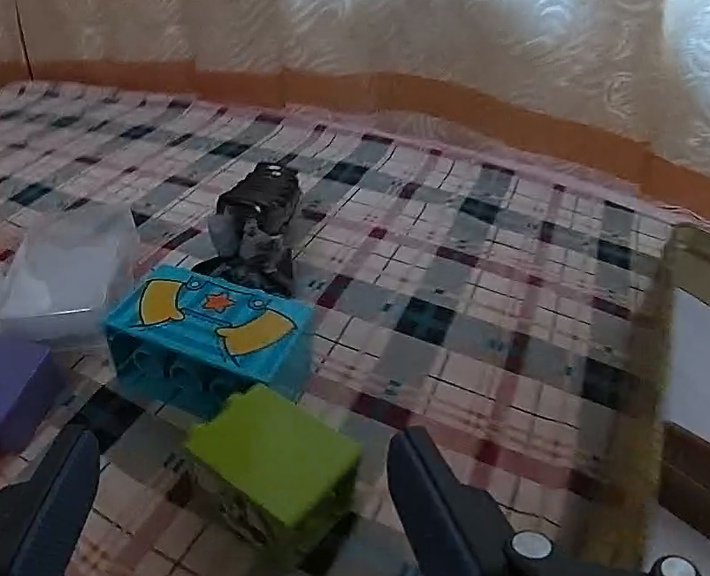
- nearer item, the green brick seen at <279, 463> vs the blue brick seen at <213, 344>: green brick
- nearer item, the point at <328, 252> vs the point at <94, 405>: point at <94, 405>
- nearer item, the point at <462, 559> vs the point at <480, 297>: point at <462, 559>
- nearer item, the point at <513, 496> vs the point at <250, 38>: point at <513, 496>
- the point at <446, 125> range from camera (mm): 397
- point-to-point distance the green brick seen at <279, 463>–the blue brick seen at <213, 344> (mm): 50
